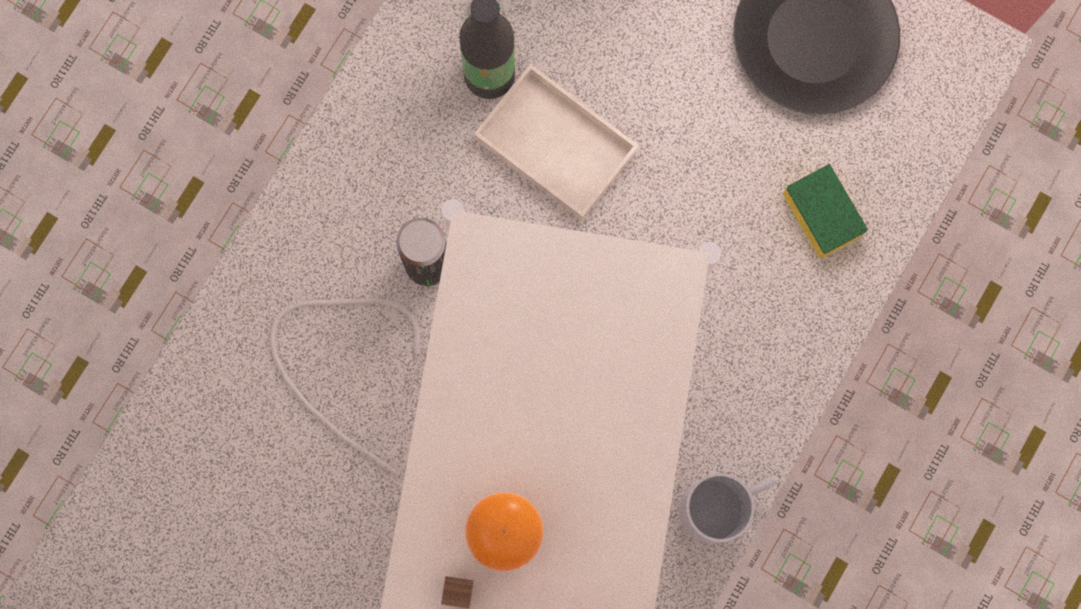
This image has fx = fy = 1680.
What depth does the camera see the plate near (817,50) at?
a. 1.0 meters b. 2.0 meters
b.
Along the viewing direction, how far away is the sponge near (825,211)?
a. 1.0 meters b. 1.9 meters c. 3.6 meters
b.
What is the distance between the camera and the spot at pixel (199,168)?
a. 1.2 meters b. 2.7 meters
b.
